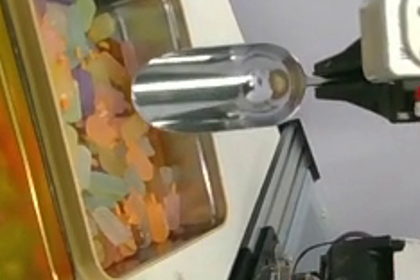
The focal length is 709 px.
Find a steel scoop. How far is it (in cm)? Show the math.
Position in the image: (214, 85)
Edge pixels: (131, 96), (307, 81)
Size in pixels = sqrt((307 - 131)^2 + (96 - 81)^2) = 177 px
True size ≈ 11.2 cm
Distance from the camera = focal length * true size / size in pixels = 709 * 11.2 / 177 = 44.9 cm
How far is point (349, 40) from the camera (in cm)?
83.0
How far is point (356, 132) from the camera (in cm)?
91.7
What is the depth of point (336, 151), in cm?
94.1
